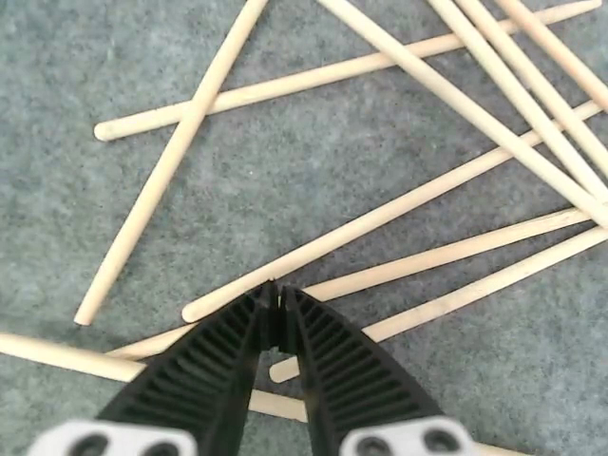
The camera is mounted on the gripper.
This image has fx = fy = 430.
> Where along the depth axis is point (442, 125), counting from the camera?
158 millimeters
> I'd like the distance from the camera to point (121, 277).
137 millimeters
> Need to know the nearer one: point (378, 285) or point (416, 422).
Point (416, 422)
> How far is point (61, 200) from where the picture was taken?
138 millimeters
